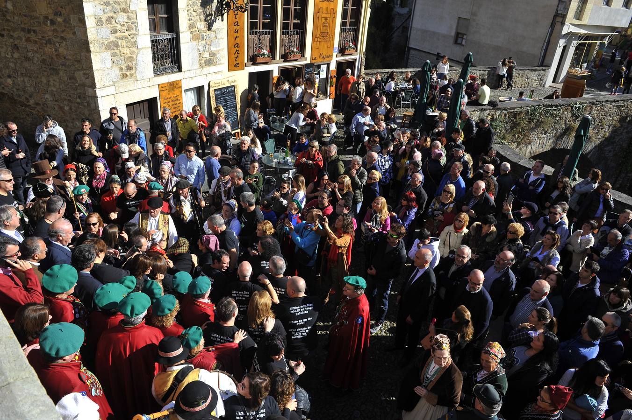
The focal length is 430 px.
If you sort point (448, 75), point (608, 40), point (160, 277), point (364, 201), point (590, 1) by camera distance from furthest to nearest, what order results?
point (608, 40), point (590, 1), point (448, 75), point (364, 201), point (160, 277)

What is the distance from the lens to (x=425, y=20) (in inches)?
1166

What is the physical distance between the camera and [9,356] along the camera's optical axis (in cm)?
215

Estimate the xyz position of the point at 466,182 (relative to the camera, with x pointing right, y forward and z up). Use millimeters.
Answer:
(3056, 8797, 564)

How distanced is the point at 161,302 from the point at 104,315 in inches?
22.4

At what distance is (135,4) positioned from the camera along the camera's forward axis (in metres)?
10.8

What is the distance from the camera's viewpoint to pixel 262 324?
445cm

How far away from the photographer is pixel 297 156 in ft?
33.3

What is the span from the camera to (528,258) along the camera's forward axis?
642 cm

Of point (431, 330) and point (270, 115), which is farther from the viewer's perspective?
point (270, 115)

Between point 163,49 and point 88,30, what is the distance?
8.15 ft

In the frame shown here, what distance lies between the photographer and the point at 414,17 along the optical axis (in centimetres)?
3027

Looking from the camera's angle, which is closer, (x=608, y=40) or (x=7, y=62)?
(x=7, y=62)

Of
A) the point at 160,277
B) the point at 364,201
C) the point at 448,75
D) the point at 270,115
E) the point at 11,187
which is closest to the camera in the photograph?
the point at 160,277

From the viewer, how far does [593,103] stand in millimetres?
17297

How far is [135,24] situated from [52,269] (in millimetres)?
8834

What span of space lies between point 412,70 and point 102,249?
1787cm

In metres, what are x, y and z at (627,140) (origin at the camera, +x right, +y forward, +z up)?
(13.85, 19.33, 3.09)

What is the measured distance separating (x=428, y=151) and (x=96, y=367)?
7861 millimetres

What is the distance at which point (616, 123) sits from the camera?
18.5m

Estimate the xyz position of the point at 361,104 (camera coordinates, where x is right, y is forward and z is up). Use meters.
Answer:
(1.47, 14.16, 3.45)

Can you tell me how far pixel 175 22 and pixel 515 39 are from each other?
68.0 ft
